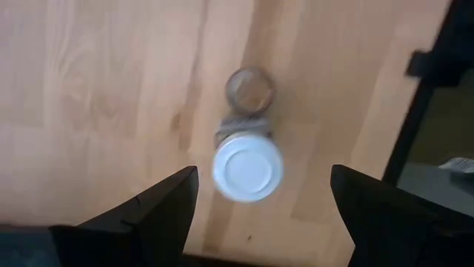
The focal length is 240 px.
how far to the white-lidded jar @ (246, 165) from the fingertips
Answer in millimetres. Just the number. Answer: 39
